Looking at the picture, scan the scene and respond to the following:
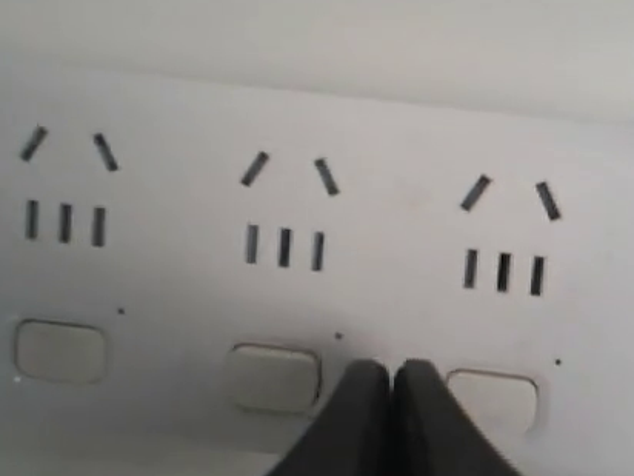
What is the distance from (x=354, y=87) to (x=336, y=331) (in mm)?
52

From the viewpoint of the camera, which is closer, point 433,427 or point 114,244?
point 433,427

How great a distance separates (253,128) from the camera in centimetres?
14.2

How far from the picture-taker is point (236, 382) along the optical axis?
146 mm

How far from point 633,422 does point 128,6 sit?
0.428 ft

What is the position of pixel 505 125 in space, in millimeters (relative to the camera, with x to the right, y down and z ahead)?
(35, -21, 138)

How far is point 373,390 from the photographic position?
0.104m

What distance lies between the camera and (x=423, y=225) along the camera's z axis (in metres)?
0.140

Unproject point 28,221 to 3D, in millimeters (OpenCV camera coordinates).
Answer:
(-54, -3, 148)

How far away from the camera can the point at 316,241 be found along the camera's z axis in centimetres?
14.3

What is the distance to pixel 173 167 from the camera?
0.144 m

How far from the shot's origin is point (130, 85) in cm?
14.4

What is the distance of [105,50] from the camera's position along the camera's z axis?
164mm

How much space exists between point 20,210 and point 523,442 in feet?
0.341

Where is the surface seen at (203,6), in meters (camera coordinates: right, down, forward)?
(-0.023, -0.048, 0.161)

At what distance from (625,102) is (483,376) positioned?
65 mm

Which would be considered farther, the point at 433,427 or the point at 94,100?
the point at 94,100

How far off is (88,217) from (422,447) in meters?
0.085

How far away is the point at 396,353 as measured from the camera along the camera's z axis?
5.61 inches

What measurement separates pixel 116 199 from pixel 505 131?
7.4cm

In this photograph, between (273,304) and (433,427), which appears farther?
(273,304)
